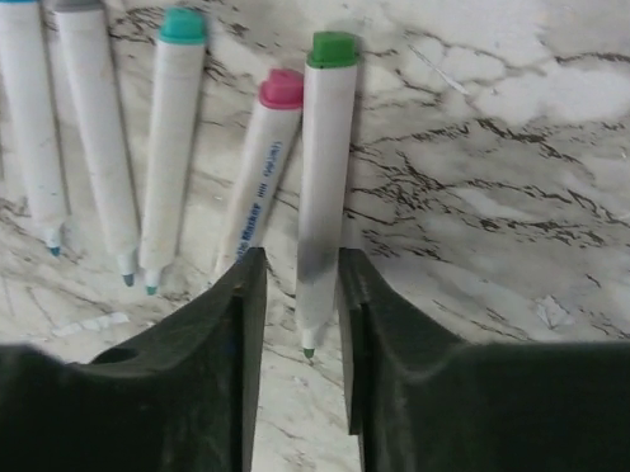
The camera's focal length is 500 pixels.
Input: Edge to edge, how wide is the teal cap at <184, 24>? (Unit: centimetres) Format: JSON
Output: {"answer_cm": 1.1}
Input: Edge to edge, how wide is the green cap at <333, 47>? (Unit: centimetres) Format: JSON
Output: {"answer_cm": 1.1}
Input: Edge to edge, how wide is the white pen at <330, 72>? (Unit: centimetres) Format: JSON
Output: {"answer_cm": 1.2}
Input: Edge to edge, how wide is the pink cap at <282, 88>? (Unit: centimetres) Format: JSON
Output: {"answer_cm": 1.1}
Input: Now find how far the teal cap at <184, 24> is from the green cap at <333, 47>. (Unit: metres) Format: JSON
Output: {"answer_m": 0.043}
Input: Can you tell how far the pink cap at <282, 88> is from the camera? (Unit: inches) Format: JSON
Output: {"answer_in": 5.1}
